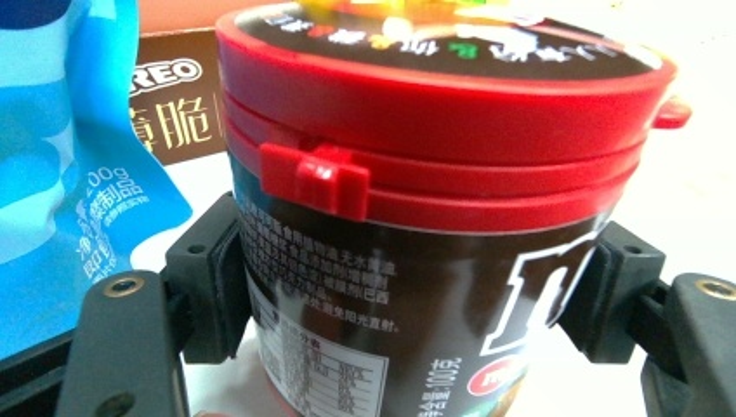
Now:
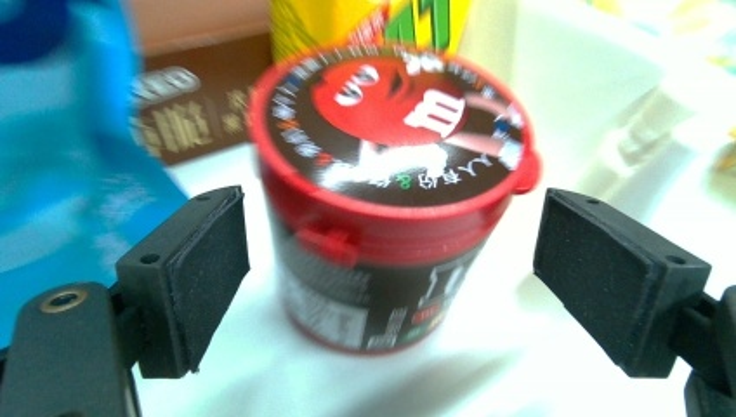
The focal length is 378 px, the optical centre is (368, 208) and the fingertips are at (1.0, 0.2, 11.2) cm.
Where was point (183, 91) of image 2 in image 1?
[182, 79]
